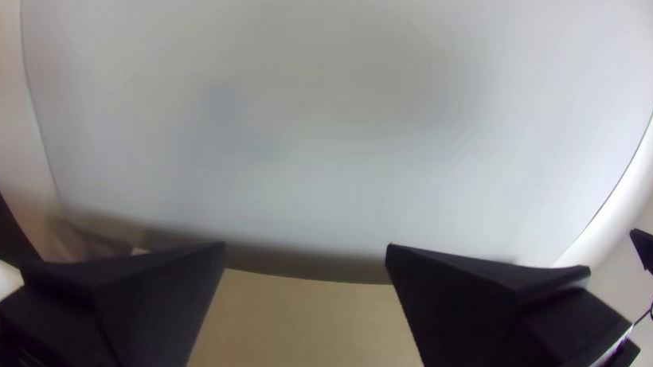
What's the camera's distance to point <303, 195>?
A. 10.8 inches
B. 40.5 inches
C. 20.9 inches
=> C
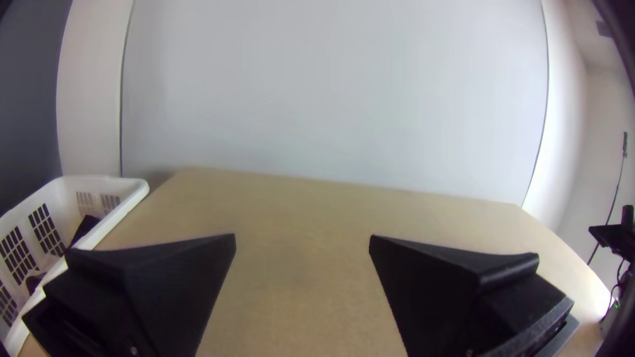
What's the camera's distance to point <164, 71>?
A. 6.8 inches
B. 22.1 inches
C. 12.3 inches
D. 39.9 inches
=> B
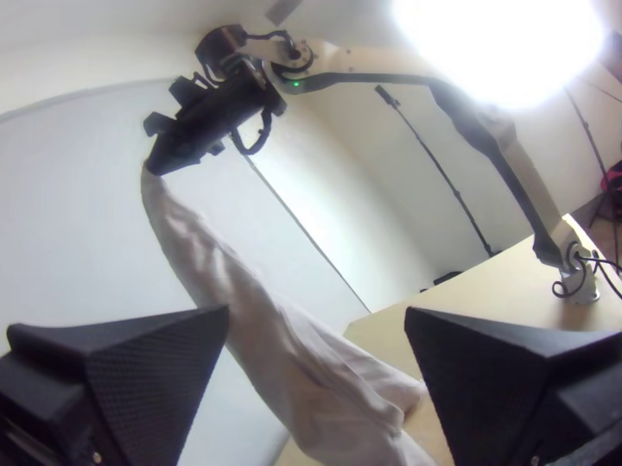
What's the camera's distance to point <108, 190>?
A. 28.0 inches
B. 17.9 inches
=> A
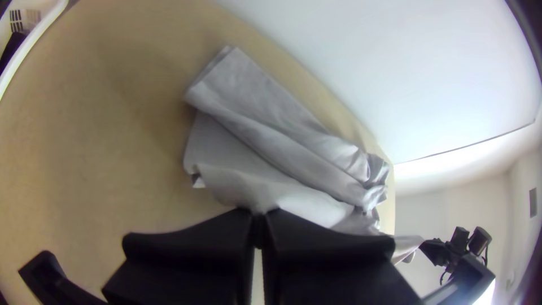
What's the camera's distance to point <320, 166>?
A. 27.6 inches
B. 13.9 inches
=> B
